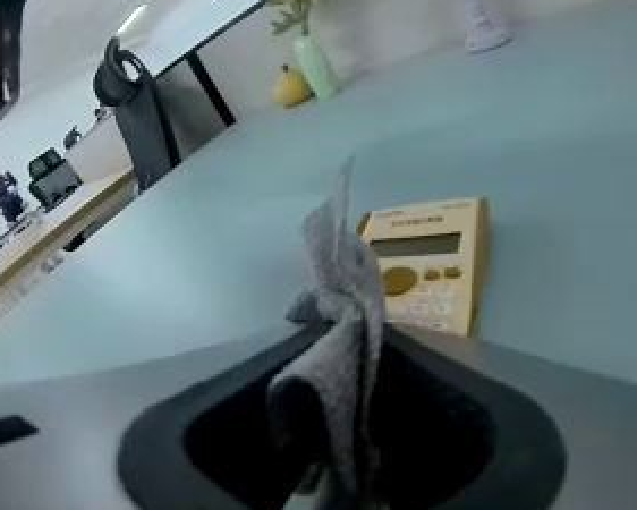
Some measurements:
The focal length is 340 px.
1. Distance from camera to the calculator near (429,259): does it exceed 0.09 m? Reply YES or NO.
YES.
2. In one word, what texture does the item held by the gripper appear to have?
Fuzzy
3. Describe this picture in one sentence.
A dark gripper holds a grey cloth above a pale blue table with a yellow calculator on it, and there is a green vase and some office furniture in the background.
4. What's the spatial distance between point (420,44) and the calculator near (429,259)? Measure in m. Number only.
0.570
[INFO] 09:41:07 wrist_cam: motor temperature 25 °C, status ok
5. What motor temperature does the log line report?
The log reports a motor temperature of 25 °C.
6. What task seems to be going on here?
Picking up or moving a cloth
